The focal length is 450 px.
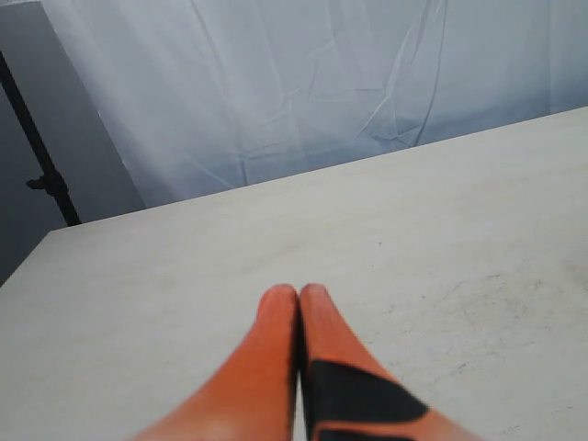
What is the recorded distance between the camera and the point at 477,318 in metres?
0.364

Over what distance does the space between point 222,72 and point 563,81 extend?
526mm

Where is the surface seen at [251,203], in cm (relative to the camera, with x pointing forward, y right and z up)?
(64.9, -5.9, -0.5)

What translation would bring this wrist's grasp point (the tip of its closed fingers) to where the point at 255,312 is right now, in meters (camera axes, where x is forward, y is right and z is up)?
(0.313, -0.037, -0.076)

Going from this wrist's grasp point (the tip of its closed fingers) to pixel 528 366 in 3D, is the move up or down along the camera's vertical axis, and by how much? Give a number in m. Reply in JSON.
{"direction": "down", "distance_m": 0.083}

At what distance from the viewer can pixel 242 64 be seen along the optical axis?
68.5 cm

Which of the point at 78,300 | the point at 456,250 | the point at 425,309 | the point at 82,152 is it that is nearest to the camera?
the point at 425,309

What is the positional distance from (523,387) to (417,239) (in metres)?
0.192

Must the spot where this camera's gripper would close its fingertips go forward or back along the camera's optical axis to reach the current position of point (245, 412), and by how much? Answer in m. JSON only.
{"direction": "back", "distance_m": 0.055}

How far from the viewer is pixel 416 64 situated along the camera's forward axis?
2.269 ft

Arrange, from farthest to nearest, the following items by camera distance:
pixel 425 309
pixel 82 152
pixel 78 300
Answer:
pixel 82 152 → pixel 78 300 → pixel 425 309

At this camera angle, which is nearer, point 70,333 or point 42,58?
point 70,333

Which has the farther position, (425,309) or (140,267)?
(140,267)

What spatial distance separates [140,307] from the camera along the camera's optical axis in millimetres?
490

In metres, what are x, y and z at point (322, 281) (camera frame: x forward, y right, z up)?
(0.451, 0.030, -0.082)

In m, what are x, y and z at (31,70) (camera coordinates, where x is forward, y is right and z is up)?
(0.694, -0.396, 0.197)

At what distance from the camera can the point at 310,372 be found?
3.36 inches

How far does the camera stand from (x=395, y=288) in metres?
0.417

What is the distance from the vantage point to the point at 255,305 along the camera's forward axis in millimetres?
443

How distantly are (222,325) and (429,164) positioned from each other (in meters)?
0.360

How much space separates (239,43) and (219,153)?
0.180m

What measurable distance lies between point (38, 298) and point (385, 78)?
56.7 centimetres

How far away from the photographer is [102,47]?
671mm

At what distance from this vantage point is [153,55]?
67.7 cm

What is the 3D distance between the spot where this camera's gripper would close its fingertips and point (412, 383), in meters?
0.244

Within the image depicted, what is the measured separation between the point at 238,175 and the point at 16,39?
382 mm

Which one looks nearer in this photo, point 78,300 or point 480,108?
point 78,300
